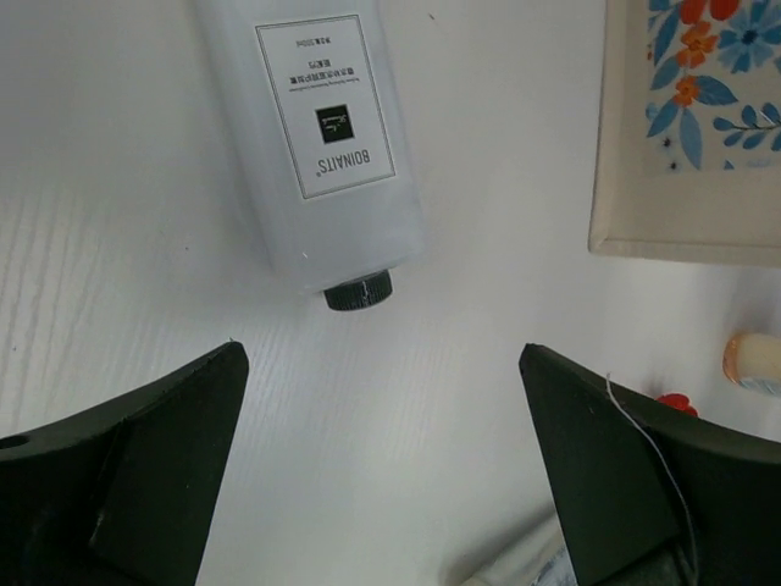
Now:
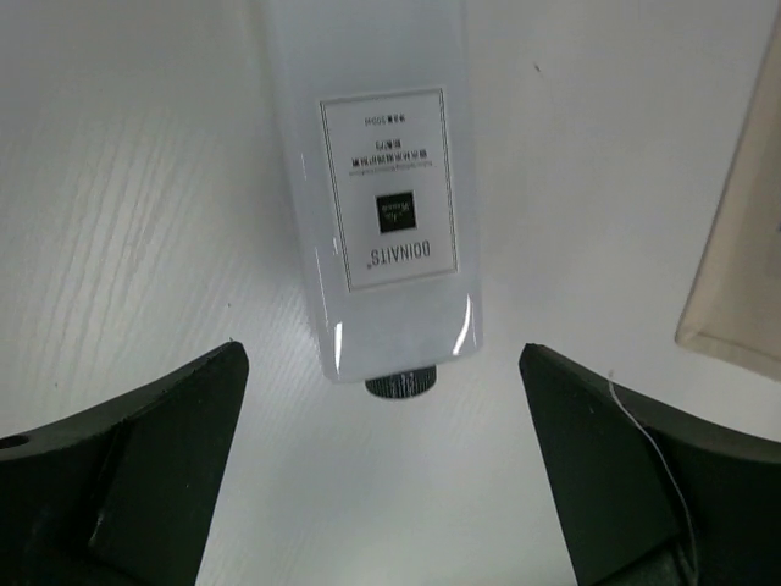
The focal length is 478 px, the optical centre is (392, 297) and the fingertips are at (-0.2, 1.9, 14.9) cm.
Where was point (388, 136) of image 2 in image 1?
[318, 56]
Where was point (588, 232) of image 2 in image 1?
[497, 159]
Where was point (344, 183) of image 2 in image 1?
[286, 99]
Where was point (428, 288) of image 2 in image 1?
[373, 193]
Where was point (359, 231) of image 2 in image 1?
[305, 142]
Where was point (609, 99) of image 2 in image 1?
[493, 42]
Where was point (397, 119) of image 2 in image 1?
[323, 41]
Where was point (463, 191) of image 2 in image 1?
[389, 104]
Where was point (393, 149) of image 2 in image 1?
[324, 68]
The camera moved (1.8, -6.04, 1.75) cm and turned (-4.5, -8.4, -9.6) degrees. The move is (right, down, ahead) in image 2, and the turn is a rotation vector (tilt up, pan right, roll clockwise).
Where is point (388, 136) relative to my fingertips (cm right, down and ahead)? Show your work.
Same point in image 1: (318, 56)
Lens distortion: small
With the camera's turn undone = (318, 56) rotated by (4.5, 8.4, 9.6) degrees = (433, 5)
Parallax in y = 5 - 136 = -131 px
Pixels from centre = 5 - 297 = -292 px
Depth = (focal length * move down - pixels from centre * move ahead) / parallax = (478 * (-6.04) - (-292) * 1.75) / (-131) = (-2887.12 - (-511)) / (-131) = -2376.12 / (-131) = 18.1 cm
Right of the camera = (x - centre x) * depth / focal length = (388 - 392) * 18.1 / 478 = -0.2 cm
Down from the camera = (y - centre y) * depth / focal length = (136 - 297) * 18.1 / 478 = -6.1 cm
Offset = (right, down, depth) - fingertips = (-0.2, -6.1, 18.1) - (-0.2, 1.9, 14.9) = (0.0, -8.0, 3.2) cm
Would the fingertips close on that exact spot? no
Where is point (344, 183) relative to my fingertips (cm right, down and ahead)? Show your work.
Same point in image 1: (286, 99)
Lens distortion: small
With the camera's turn undone = (286, 99) rotated by (4.5, 8.4, 9.6) degrees = (393, 48)
Parallax in y = 48 - 183 = -135 px
Pixels from centre = 48 - 297 = -249 px
Depth = (focal length * move down - pixels from centre * move ahead) / parallax = (478 * (-6.04) - (-249) * 1.75) / (-135) = (-2887.12 - (-435.75)) / (-135) = -2451.37 / (-135) = 18.2 cm
Right of the camera = (x - centre x) * depth / focal length = (344 - 392) * 18.2 / 478 = -1.8 cm
Down from the camera = (y - centre y) * depth / focal length = (183 - 297) * 18.2 / 478 = -4.3 cm
Offset = (right, down, depth) - fingertips = (-1.8, -4.3, 18.2) - (-0.2, 1.9, 14.9) = (-1.6, -6.2, 3.3) cm
Would the fingertips close on that exact spot? no
